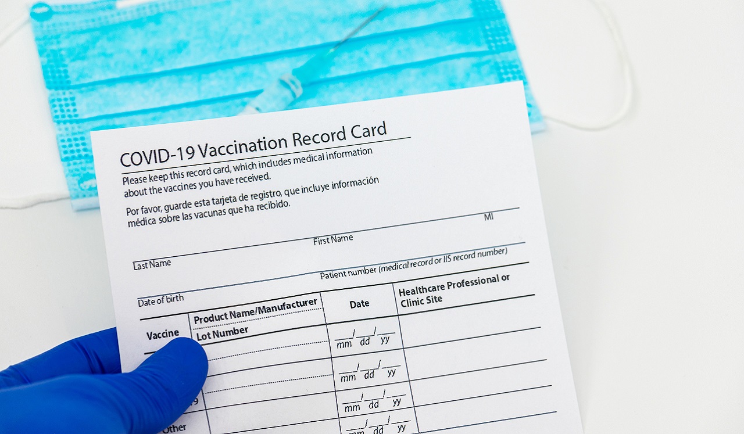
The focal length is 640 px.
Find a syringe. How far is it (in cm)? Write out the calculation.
Pixel: (298, 77)
Endpoints: (239, 113), (385, 7)
Size in pixels = √((385 - 239)² + (113 - 7)²) = 180 px
Actual size ≈ 6.5 cm
Depth = focal length × actual size / size in pixels = 640 × 6.5 / 180 = 23.1 cm
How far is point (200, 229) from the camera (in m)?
0.189
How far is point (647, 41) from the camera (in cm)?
24.3
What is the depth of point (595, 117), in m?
0.235
